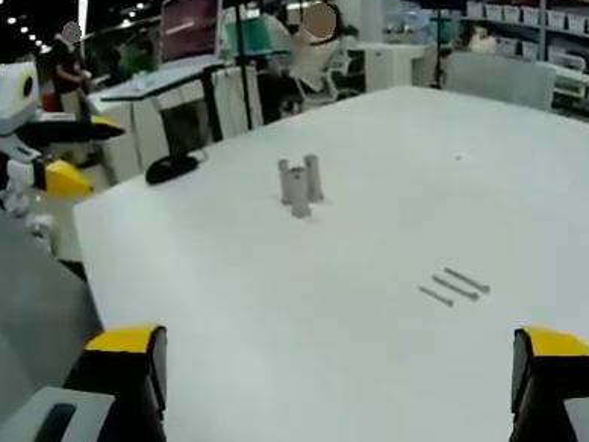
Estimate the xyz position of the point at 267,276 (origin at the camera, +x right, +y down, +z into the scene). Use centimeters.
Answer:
(-2.9, 5.8, 33.2)

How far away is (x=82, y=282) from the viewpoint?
1.120 feet

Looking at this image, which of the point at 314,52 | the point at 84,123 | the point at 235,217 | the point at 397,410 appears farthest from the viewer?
the point at 314,52

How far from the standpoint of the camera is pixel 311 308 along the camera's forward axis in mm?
289

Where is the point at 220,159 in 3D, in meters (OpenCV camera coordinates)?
(-0.151, -0.121, 0.628)

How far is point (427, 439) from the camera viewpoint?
0.167 metres

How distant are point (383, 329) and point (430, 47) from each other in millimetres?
4176

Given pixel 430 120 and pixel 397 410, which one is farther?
pixel 430 120

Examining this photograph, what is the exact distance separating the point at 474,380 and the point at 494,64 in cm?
112.5

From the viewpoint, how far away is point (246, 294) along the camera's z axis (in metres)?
0.313

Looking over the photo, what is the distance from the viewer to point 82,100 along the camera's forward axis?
2.821 meters

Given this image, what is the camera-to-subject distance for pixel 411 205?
1.355ft

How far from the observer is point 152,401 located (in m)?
0.075

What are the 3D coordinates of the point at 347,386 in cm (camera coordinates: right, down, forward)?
(3.6, 12.6, 21.6)

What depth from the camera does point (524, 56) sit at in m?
3.481

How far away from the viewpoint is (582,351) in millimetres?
64

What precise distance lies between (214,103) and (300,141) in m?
0.472

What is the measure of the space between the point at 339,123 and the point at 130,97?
50.5cm

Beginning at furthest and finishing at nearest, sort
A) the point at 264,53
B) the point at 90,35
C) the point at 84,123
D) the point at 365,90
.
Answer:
the point at 90,35 > the point at 365,90 > the point at 264,53 > the point at 84,123

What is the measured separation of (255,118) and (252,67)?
39.3cm

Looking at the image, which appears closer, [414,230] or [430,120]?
[414,230]

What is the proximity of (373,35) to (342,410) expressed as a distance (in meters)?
5.878

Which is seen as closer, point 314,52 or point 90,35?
point 314,52
